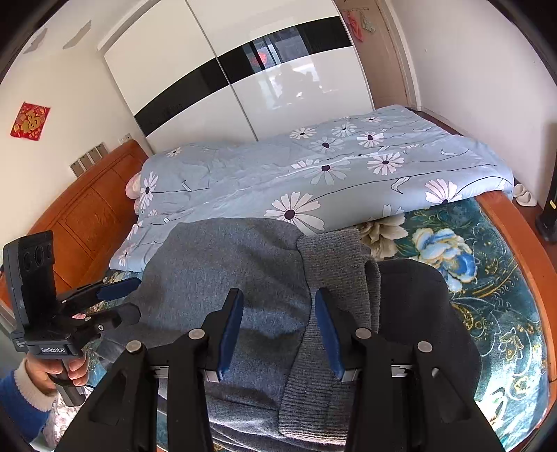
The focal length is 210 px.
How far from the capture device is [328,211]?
59.5cm

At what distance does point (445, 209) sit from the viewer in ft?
1.553

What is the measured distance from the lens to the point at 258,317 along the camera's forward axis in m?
0.124

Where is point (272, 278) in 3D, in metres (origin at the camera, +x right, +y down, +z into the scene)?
(-0.003, 0.026, 0.139)

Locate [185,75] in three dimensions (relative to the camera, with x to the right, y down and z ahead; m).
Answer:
(-0.812, -1.448, 1.347)

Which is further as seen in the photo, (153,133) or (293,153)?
(153,133)

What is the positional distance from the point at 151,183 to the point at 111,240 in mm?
537

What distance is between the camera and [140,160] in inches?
61.72

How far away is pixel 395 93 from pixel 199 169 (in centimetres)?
327.6

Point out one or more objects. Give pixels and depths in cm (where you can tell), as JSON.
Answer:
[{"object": "dark garment", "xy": [418, 313]}, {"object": "teal floral bedspread", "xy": [487, 264]}, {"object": "light blue daisy-print quilt", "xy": [331, 167], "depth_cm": 77.3}, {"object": "sweater", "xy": [223, 264]}]

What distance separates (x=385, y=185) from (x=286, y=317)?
572 mm

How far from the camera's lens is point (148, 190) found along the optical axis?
4.011 feet

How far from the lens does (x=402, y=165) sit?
1.961 feet

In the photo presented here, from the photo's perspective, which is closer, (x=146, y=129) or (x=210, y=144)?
(x=210, y=144)

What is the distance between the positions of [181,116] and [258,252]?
2087 millimetres

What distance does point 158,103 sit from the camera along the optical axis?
1.529m

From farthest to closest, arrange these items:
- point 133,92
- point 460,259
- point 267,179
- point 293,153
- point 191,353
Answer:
point 133,92
point 293,153
point 267,179
point 460,259
point 191,353

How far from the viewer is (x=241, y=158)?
136.2cm
